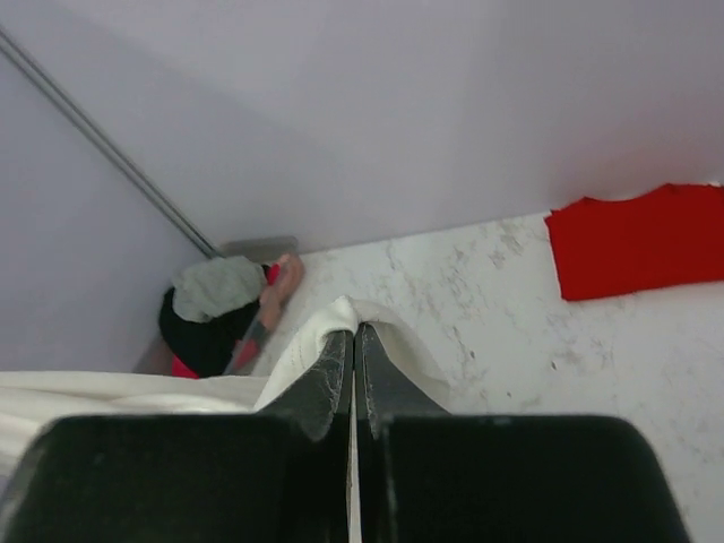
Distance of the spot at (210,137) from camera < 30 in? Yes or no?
No

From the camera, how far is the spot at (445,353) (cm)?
About 77.1 cm.

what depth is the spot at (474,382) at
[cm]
Somewhere near 70.9 cm.

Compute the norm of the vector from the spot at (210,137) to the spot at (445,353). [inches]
It comes to 25.3 in.

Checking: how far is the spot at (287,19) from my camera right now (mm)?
It's roughly 694 mm from the lens.

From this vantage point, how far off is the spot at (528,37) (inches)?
About 25.2 in from the camera.

